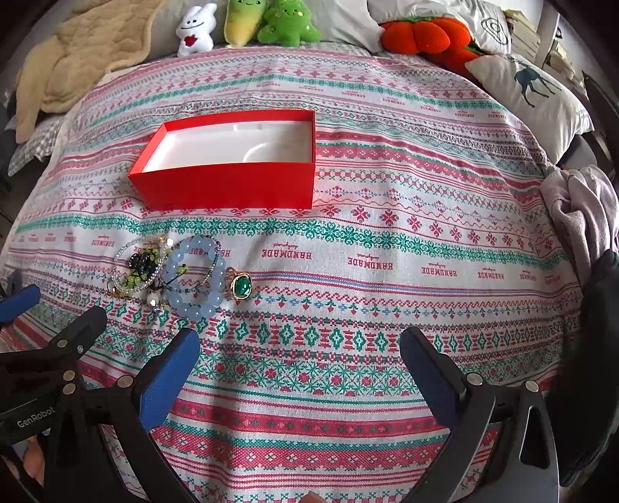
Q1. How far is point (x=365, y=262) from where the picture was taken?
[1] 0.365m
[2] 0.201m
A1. [2]

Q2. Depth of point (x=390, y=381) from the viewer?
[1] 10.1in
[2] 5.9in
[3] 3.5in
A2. [2]

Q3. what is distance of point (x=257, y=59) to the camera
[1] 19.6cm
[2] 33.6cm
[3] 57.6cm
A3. [2]

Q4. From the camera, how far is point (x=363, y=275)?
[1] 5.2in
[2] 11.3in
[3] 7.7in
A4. [3]

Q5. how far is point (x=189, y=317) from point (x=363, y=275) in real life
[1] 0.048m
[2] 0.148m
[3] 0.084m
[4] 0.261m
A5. [2]

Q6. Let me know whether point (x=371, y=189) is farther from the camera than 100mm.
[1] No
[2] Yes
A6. [2]

